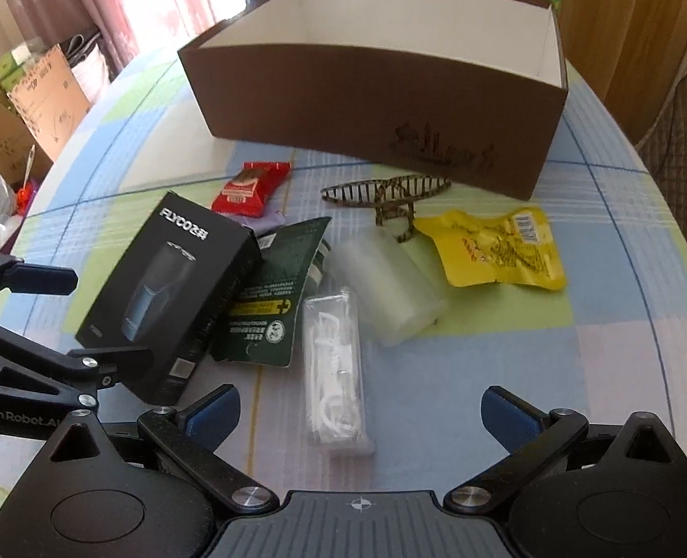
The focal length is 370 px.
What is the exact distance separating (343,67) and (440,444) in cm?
27.4

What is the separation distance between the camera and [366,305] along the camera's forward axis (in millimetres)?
245

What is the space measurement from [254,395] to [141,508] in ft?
0.643

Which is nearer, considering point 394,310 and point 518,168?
point 394,310

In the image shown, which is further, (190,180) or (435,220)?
(190,180)

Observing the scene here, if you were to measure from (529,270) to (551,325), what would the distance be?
44mm

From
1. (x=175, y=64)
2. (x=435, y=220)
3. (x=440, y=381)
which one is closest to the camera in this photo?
(x=440, y=381)

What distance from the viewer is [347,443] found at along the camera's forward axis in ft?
0.558

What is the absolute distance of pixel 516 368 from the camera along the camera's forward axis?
224 mm

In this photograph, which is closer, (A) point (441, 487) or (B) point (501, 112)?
(A) point (441, 487)

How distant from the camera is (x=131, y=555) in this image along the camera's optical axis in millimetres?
36

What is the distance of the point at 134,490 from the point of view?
51 mm

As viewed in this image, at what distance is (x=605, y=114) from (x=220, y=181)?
1.529 ft

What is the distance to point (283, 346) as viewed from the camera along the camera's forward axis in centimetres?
21.8

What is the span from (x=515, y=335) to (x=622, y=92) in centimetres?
85.3

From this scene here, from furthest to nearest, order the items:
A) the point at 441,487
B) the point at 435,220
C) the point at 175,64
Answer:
the point at 175,64, the point at 435,220, the point at 441,487

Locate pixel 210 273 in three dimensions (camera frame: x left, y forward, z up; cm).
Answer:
(8.3, 22.4, 0.4)

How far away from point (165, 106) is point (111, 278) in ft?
1.181

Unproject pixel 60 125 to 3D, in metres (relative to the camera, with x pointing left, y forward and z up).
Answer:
(0.998, 0.950, 0.551)

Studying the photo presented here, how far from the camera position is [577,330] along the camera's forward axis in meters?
0.230

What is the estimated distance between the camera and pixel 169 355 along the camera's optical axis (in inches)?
8.08

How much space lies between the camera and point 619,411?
0.193 metres

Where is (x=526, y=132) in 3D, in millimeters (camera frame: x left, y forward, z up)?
(-133, 238, 111)
